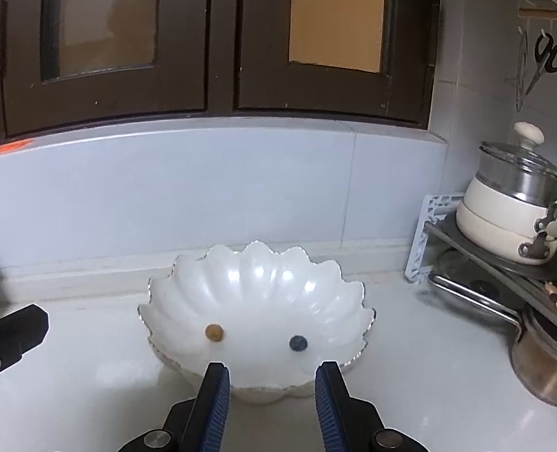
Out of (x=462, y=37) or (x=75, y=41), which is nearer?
(x=75, y=41)

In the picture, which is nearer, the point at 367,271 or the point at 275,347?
the point at 275,347

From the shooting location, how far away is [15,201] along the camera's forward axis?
1.401ft

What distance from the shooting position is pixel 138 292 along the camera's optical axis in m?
0.525

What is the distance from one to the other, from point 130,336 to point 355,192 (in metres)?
0.407

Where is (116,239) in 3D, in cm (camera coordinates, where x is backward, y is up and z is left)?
(-49.9, -1.5, 24.6)

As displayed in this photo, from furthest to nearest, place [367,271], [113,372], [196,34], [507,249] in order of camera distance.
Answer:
[367,271]
[196,34]
[507,249]
[113,372]

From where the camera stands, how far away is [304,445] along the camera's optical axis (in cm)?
30.3

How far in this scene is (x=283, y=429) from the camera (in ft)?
1.057

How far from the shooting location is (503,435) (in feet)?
0.986

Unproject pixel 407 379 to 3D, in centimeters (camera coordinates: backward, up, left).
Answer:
(-39.2, -18.8, -16.4)

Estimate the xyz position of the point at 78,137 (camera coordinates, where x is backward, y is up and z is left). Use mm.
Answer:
(-435, 135, 280)

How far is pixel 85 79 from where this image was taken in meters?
0.451

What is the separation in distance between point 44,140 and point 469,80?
2.286ft

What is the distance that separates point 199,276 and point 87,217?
194 millimetres

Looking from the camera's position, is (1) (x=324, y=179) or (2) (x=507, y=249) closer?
(2) (x=507, y=249)

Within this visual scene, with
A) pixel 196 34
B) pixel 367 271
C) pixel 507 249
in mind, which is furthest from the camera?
pixel 367 271

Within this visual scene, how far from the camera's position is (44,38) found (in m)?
0.406

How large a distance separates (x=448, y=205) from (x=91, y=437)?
0.602m

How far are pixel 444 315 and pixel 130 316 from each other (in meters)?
0.494

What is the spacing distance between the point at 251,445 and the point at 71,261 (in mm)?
395

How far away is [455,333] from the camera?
47.7 cm

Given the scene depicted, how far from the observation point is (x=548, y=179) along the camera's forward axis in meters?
0.376
